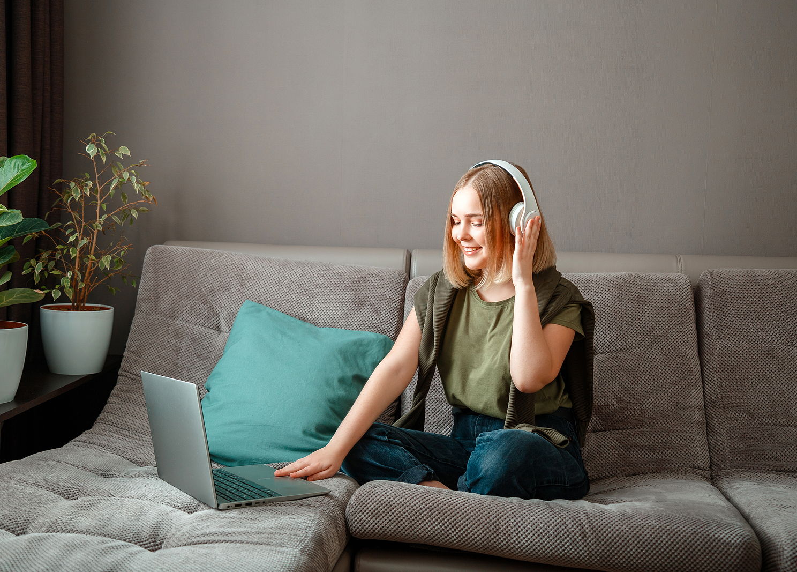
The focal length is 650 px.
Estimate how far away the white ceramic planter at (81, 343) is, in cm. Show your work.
Edges: (40, 328), (112, 328)
Actual span ≈ 20.8 cm
Span in pixels = 112 - 40 = 72 px
Depth = focal length * actual span / span in pixels = 650 * 20.8 / 72 = 187.8 cm
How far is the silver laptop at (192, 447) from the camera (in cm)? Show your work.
Edges: (141, 371), (303, 498)
Actual span ≈ 38.7 cm
Span in pixels = sqrt((303 - 141)^2 + (498 - 371)^2) = 206 px
Depth = focal length * actual span / span in pixels = 650 * 38.7 / 206 = 122.1 cm
